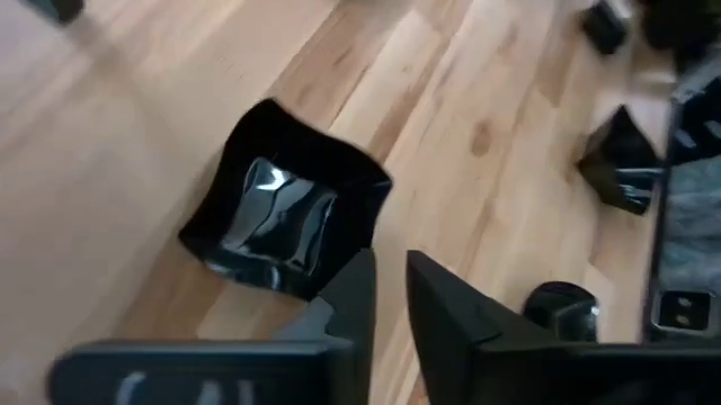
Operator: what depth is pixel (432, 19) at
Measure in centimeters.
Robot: 30.0 cm
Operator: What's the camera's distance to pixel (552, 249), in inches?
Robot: 12.6 in
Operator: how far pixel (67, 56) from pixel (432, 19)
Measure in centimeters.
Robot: 25.0 cm
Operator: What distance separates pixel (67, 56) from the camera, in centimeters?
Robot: 17.5 cm
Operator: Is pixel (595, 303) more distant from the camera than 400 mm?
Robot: No
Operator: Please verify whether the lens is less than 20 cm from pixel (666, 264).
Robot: No
